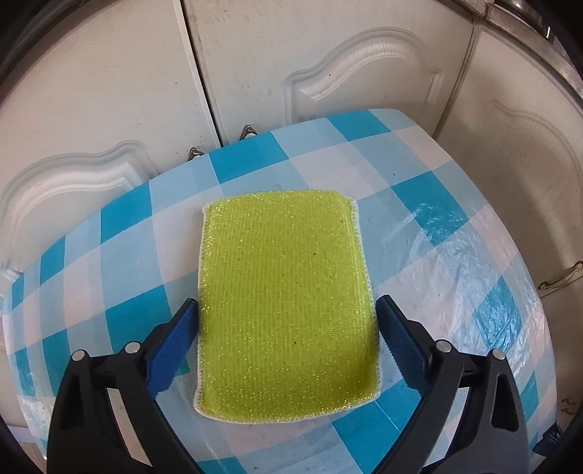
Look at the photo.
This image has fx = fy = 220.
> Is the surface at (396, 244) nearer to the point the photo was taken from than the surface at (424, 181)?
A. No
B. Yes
B. Yes
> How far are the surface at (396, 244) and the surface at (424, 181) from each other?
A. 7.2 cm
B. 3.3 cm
A. 7.2 cm
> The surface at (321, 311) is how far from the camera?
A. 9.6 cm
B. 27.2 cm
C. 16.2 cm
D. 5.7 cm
A. 9.6 cm
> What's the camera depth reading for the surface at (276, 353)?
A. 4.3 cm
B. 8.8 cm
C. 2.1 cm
B. 8.8 cm
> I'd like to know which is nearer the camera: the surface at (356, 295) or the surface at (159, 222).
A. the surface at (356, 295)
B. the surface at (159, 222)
A. the surface at (356, 295)
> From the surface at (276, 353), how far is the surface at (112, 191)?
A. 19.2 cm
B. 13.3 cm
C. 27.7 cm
A. 19.2 cm
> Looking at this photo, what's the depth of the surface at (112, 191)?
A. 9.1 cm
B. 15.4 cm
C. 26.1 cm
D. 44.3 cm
B. 15.4 cm
